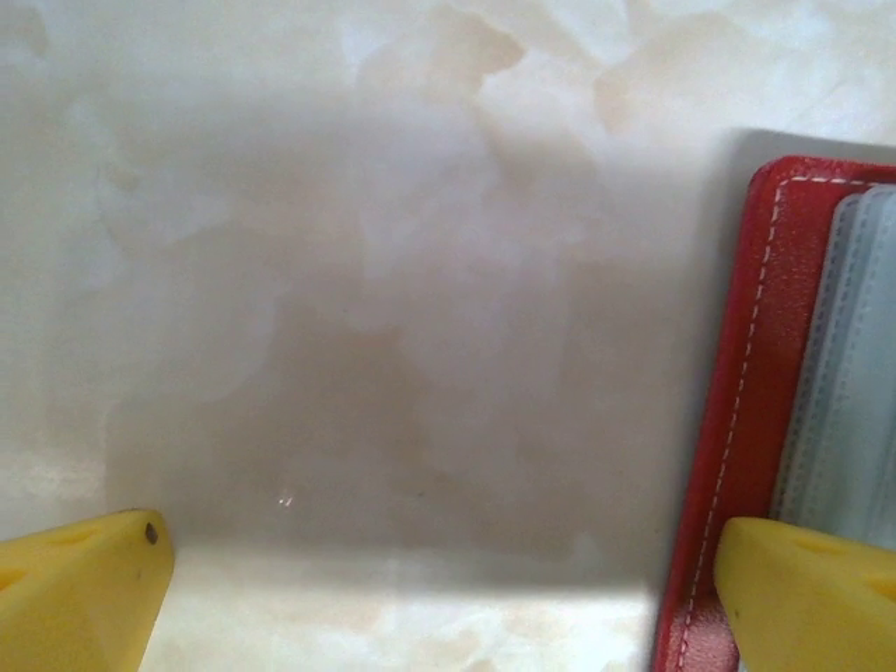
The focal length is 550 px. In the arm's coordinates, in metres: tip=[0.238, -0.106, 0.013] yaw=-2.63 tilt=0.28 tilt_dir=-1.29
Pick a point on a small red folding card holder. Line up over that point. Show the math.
Small red folding card holder: at (794, 195)
Where the gripper would land: (442, 530)
Gap right in the picture ≈ 0.052 m
Gap up in the picture ≈ 0.057 m
Picture right, in the arm's axes = (cos(yaw), sin(yaw)) = (cos(-2.63), sin(-2.63)) = (-0.872, -0.490)
Picture up, in the arm's axes = (-sin(yaw), cos(yaw)) = (0.490, -0.872)
Move = gap right × picture right + gap up × picture up = 0.052 × (-0.872, -0.490) + 0.057 × (0.490, -0.872) = (-0.017, -0.075) m
Goal = tip + move = (0.238, -0.106) + (-0.017, -0.075) = (0.221, -0.181) m
Length of the move = √((-0.017)² + (-0.075)²) = 0.077 m
Already lined up (within 0.02 m)? 0.077 ≥ 0.02, so no
